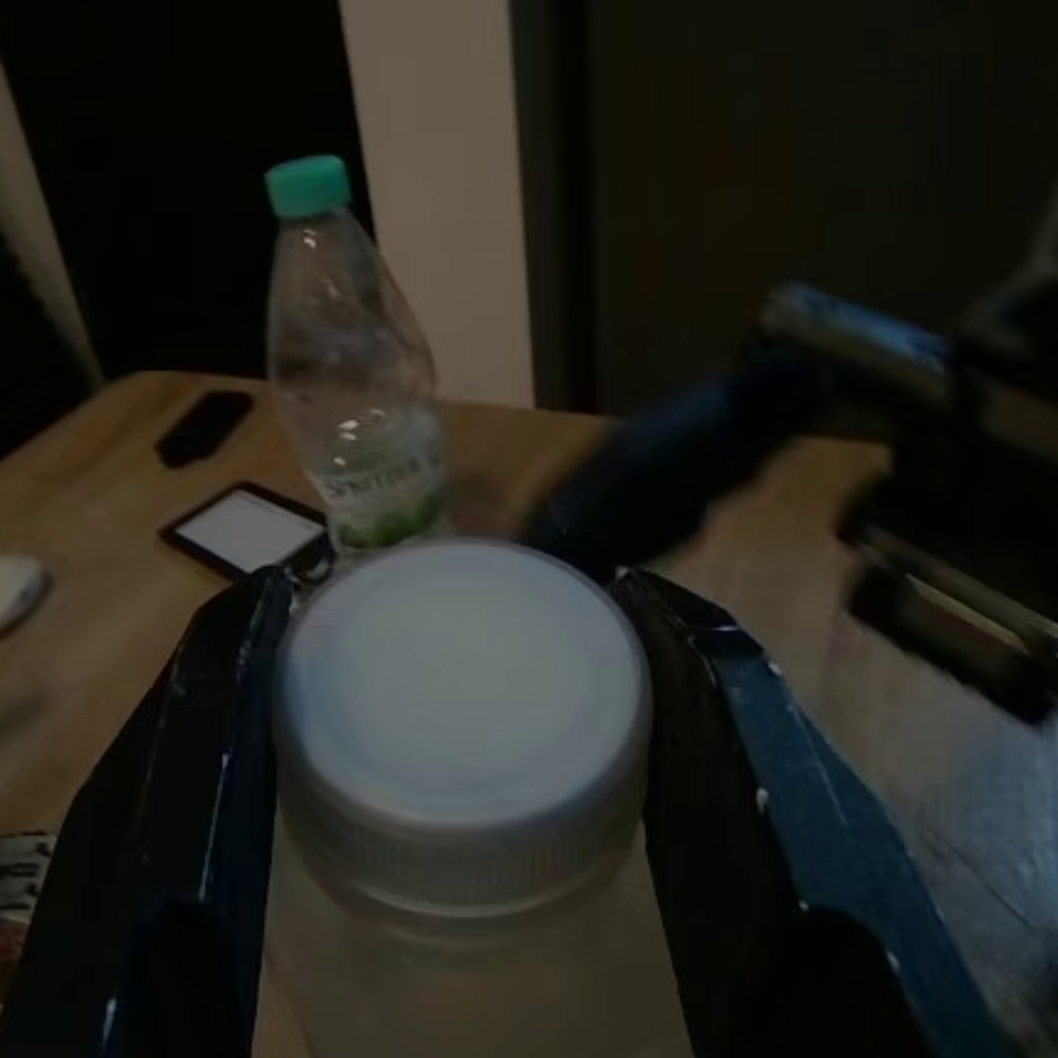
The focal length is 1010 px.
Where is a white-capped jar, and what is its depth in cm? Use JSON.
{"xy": [465, 923], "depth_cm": 8.6}
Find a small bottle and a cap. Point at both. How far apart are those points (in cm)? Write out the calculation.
Small bottle: at (349, 352), depth ≈ 39.8 cm
Cap: at (305, 186), depth ≈ 38.0 cm
Gap in the image plane ≈ 6.2 cm
Depth gap = 39.8 - 38.0 = 1.8 cm
Total distance = sqrt(gap in the image plane^2 + depth gap^2) = sqrt(6.2^2 + 1.8^2) = 6.5 cm
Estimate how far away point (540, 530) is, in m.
0.142
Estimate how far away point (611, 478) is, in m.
0.145
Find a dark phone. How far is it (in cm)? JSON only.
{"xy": [218, 414], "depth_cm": 68.5}
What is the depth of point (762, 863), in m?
0.068
